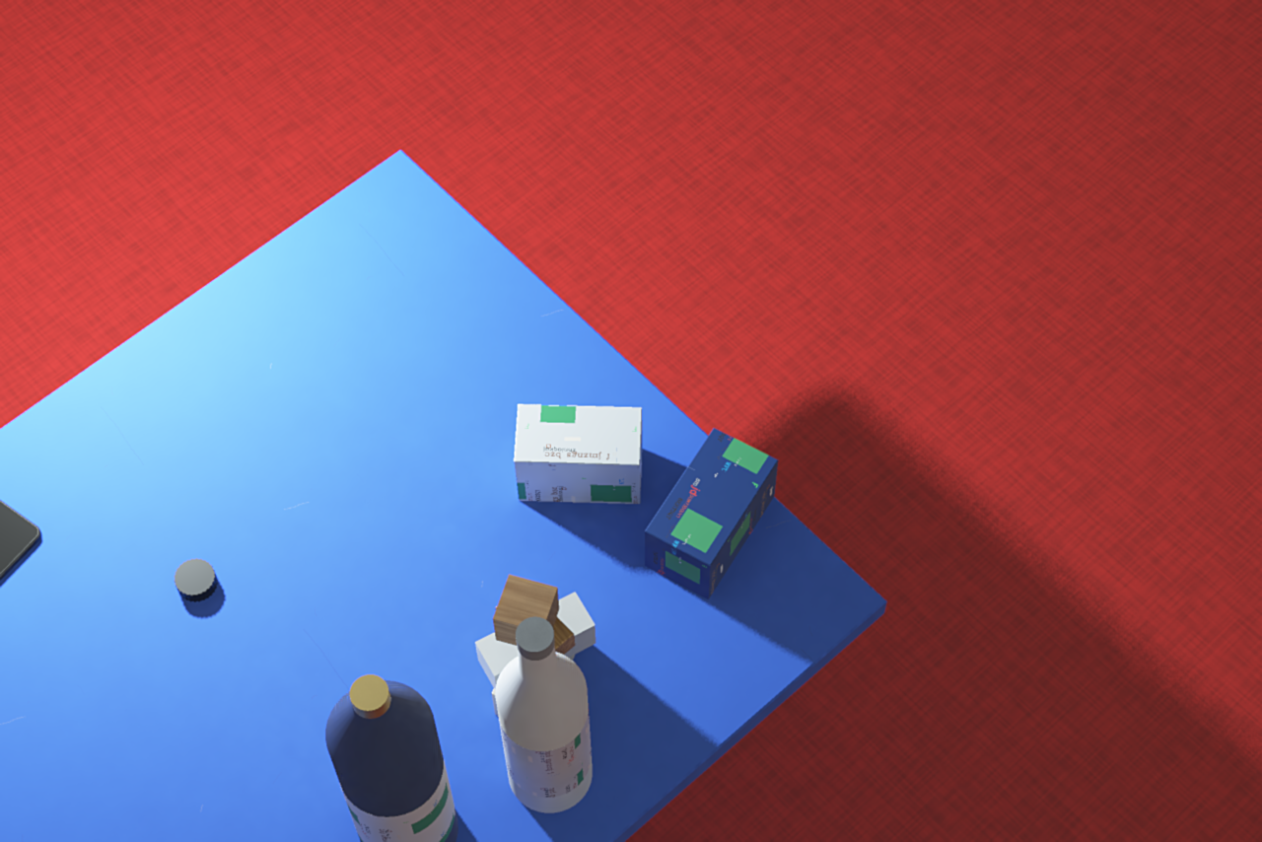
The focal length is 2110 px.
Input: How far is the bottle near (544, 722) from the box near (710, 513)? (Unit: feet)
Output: 1.1 feet
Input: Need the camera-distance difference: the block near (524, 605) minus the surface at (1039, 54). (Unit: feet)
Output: -4.3 feet
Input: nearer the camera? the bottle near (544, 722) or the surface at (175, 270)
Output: the bottle near (544, 722)
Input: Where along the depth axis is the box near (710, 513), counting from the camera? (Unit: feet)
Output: 6.4 feet
